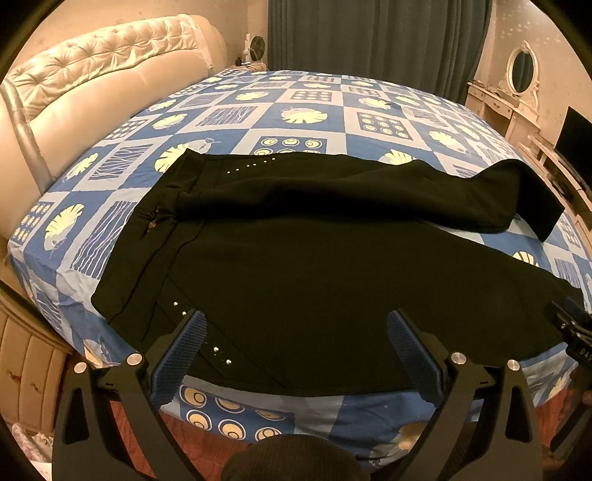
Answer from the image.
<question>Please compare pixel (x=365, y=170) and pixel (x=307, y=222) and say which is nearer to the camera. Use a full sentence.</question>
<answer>For pixel (x=365, y=170) versus pixel (x=307, y=222), closer to the camera is pixel (x=307, y=222).</answer>
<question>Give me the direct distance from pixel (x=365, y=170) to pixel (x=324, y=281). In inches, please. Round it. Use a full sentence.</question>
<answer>The distance separating pixel (x=365, y=170) and pixel (x=324, y=281) is roughly 8 inches.</answer>
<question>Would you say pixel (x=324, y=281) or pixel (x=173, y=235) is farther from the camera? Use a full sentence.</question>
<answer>Between pixel (x=173, y=235) and pixel (x=324, y=281), the one that lies farther from the camera is pixel (x=173, y=235).</answer>
